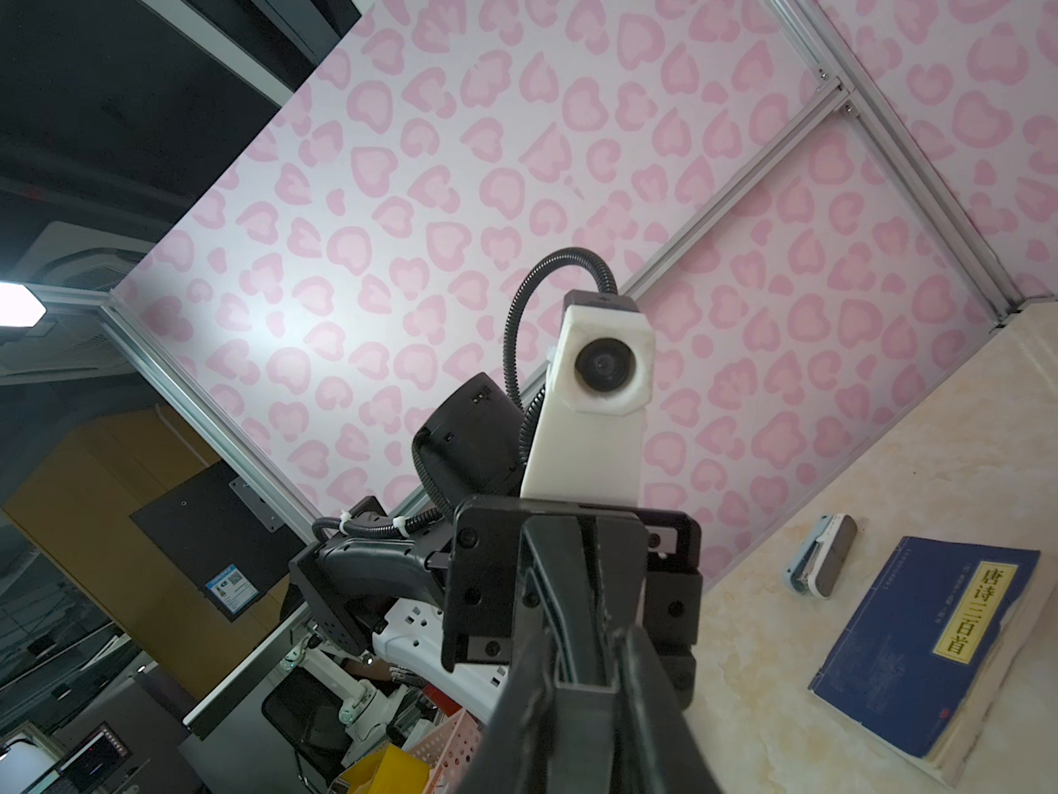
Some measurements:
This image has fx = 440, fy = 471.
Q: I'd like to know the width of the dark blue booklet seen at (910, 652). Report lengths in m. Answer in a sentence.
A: A gripper closing on the dark blue booklet seen at (910, 652) needs an opening of about 0.113 m.
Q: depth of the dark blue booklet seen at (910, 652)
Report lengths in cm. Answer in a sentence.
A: The camera is separated from the dark blue booklet seen at (910, 652) by 37.8 cm.
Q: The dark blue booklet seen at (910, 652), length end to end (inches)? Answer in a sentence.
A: In the real world, the longest dimension of the dark blue booklet seen at (910, 652) is about 7.2 in.
